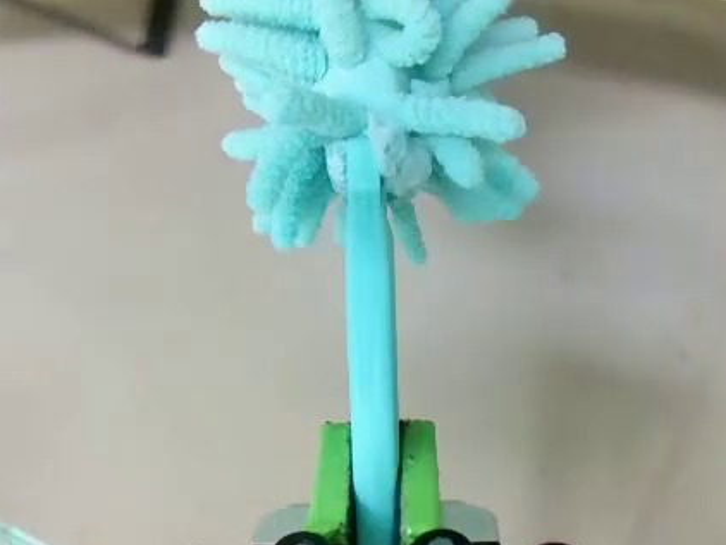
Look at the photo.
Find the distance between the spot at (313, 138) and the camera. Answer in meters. 0.137
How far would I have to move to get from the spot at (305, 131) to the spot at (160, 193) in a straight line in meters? 0.289
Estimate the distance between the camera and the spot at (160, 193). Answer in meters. 0.396
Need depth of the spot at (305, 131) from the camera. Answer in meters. 0.134
